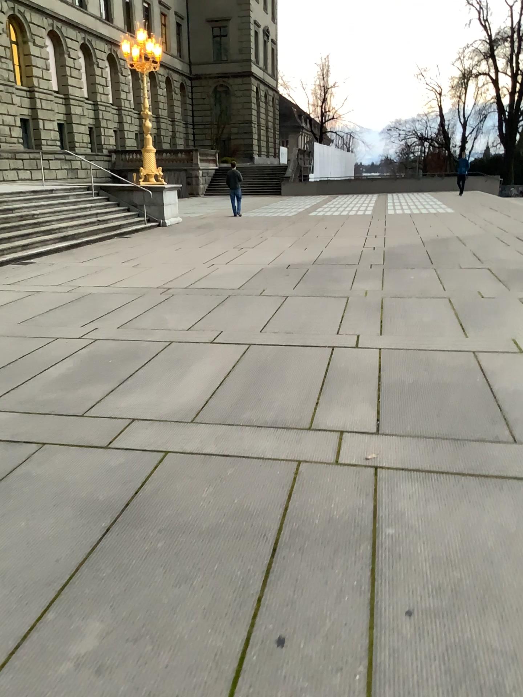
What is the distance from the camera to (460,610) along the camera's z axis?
2020 mm

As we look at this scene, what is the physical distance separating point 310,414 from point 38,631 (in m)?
2.10

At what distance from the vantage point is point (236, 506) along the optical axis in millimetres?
2668

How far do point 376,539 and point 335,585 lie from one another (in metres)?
0.34

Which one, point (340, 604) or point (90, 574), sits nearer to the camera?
point (340, 604)

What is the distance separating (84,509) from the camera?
2.66 meters

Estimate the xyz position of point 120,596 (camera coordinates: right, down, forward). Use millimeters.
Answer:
(-513, 933, 2109)

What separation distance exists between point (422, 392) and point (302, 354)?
1164mm

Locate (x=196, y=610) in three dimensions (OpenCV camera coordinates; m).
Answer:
(-0.23, 0.95, 2.03)

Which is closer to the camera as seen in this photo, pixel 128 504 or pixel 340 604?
pixel 340 604

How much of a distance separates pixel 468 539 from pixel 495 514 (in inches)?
9.9

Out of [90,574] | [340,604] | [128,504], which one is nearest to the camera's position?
[340,604]

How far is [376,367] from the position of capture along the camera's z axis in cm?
451

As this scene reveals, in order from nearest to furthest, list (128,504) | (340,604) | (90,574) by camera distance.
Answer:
(340,604) → (90,574) → (128,504)

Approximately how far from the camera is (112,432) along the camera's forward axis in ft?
11.4

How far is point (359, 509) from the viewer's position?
2627 mm

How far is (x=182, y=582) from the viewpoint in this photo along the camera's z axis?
7.13 feet

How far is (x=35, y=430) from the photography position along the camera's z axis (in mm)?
3510

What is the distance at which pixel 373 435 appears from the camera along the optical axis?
3.37m

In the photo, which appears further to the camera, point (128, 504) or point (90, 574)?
point (128, 504)

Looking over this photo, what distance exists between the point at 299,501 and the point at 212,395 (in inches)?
58.2

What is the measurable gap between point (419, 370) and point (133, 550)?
9.15 feet

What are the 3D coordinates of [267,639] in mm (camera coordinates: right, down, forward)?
(22, 982, 1896)
